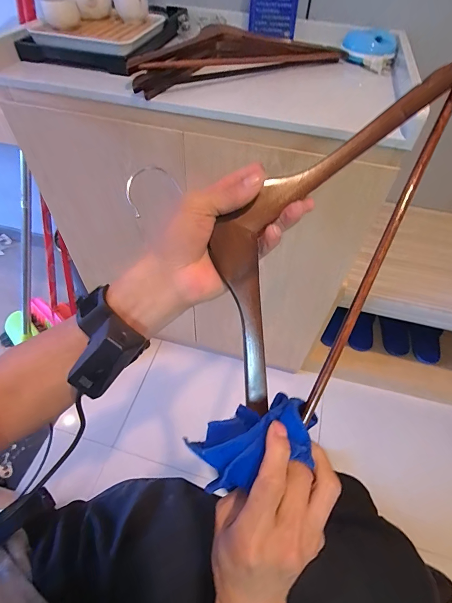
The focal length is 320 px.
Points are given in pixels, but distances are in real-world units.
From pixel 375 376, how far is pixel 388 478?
31.0 cm

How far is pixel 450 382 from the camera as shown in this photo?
1.080 m

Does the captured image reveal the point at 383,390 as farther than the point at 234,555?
Yes

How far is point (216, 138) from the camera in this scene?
1.817 feet

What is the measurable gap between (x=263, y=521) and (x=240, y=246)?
8.15 inches

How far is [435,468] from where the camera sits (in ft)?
3.317

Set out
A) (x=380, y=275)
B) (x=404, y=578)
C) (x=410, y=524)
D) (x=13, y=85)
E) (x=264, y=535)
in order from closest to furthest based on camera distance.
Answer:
1. (x=264, y=535)
2. (x=404, y=578)
3. (x=13, y=85)
4. (x=380, y=275)
5. (x=410, y=524)

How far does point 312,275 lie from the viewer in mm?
753

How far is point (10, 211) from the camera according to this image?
149.9cm

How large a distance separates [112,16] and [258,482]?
879 mm

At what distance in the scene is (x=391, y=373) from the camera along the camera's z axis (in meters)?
1.103

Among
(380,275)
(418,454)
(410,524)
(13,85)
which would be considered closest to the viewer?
(13,85)

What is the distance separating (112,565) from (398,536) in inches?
11.97

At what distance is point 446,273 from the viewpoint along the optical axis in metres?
0.833

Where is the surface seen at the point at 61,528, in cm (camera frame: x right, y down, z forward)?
(-18.0, 24.8, 35.2)

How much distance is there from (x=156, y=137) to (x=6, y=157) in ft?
3.222

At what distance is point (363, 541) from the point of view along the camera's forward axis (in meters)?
0.354

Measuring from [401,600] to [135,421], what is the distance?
870 millimetres

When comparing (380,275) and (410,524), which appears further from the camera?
(410,524)

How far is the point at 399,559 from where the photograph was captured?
0.334 m

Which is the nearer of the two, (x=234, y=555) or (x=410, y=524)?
(x=234, y=555)

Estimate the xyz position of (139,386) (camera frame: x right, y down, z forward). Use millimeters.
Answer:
(-294, 288, 1098)

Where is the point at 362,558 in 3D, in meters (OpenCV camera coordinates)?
(0.146, 0.274, 0.343)
